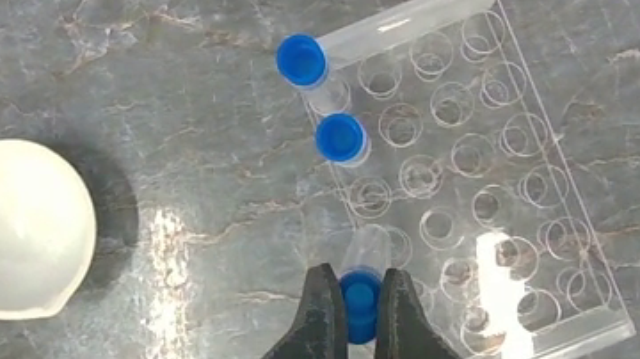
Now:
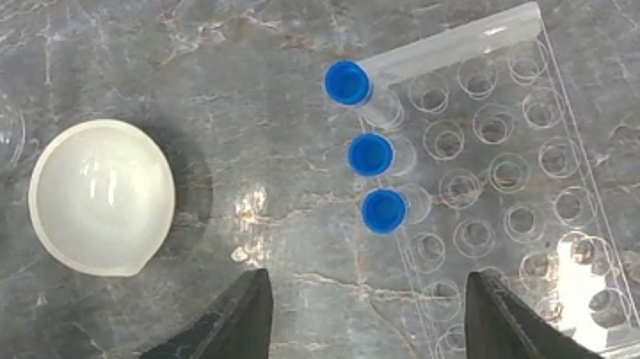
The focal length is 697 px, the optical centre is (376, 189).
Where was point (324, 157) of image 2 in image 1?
[261, 162]
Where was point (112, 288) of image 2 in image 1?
[30, 333]
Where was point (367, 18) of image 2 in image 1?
[294, 7]
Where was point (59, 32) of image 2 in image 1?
out of view
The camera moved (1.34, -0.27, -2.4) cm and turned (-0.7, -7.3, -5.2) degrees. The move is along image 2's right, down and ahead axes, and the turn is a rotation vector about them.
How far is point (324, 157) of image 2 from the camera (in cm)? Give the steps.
Match in image 1: (261, 162)
Lens distortion: small
Without the rotation = (261, 162) rotated by (0.7, 7.3, 5.2) degrees = (354, 148)
Disparity in x = 354 − 324 = 30 px
Pixels from centre = 354 − 376 = -22 px
Depth = (focal length × move right − pixels from centre × move ahead) ÷ disparity = (697 × 1.34 − (-22) × (-2.4)) ÷ 30 = (933.98 − 52.8) ÷ 30 = 881.18 ÷ 30 = 29.4 cm
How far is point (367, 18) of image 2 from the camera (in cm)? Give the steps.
Match in image 1: (294, 7)
Lens distortion: small
Without the rotation = (294, 7) rotated by (0.7, 7.3, 5.2) degrees = (400, -4)
Disparity in x = 400 − 367 = 33 px
Pixels from centre = 400 − 376 = 24 px
Depth = (focal length × move right − pixels from centre × move ahead) ÷ disparity = (697 × 1.34 − 24 × (-2.4)) ÷ 33 = (933.98 − (-57.6)) ÷ 33 = 991.58 ÷ 33 = 30.0 cm
